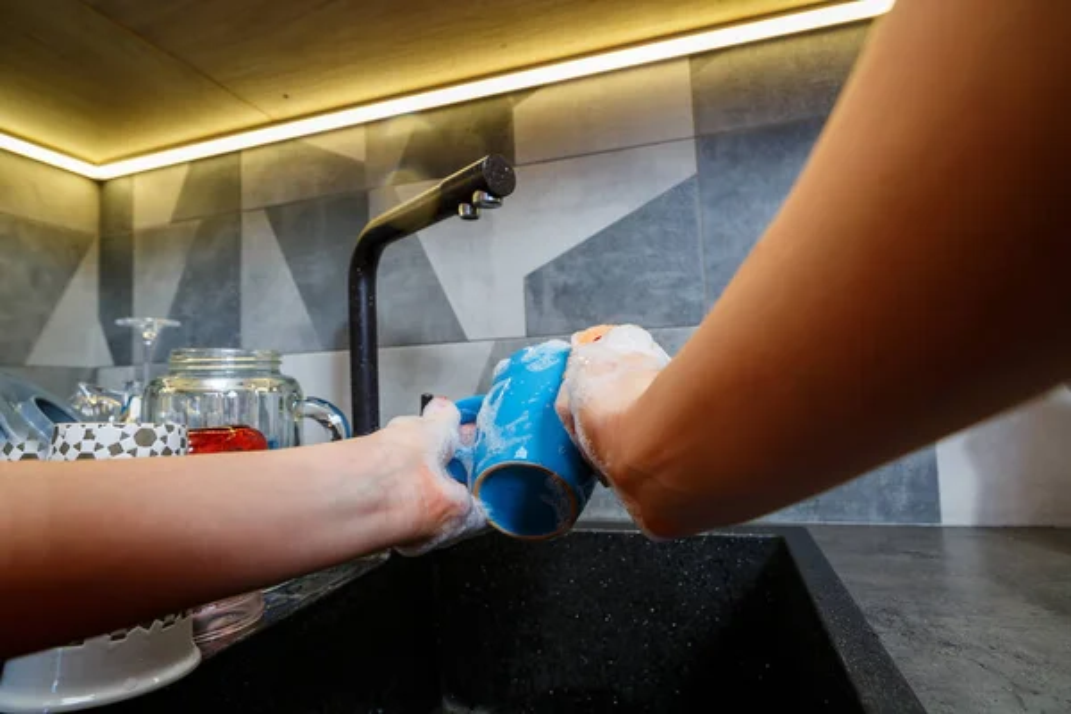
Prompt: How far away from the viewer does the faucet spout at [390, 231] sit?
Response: 0.714 m

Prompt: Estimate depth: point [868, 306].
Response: 0.268 m

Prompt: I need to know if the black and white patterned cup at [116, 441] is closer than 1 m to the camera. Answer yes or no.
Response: yes

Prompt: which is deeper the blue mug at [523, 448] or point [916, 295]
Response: the blue mug at [523, 448]

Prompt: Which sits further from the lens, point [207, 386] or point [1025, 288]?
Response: point [207, 386]

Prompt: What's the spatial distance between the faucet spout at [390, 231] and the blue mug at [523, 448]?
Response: 0.340 m

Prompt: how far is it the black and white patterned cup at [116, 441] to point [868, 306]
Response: 0.402 m

